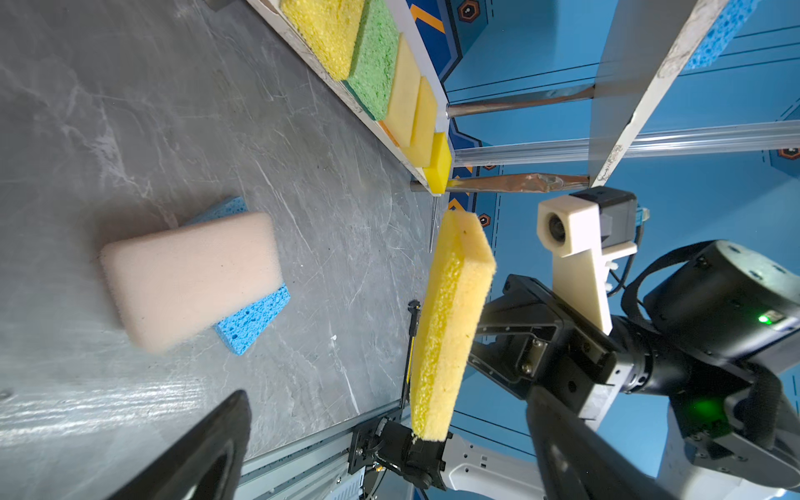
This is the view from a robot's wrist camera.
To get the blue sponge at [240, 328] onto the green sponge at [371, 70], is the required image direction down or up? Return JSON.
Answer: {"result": "up"}
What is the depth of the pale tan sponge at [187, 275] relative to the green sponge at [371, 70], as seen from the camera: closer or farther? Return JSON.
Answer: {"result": "closer"}
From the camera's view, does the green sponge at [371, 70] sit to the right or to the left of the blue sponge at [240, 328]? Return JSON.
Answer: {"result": "right"}
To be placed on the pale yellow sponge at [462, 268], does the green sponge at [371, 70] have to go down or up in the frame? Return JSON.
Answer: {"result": "down"}
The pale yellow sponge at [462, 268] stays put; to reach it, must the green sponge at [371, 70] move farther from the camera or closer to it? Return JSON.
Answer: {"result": "closer"}
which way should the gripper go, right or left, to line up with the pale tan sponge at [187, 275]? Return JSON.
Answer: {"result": "left"}
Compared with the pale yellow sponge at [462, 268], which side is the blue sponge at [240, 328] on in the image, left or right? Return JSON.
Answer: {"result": "left"}
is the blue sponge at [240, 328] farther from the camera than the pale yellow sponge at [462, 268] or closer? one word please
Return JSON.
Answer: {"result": "farther"}
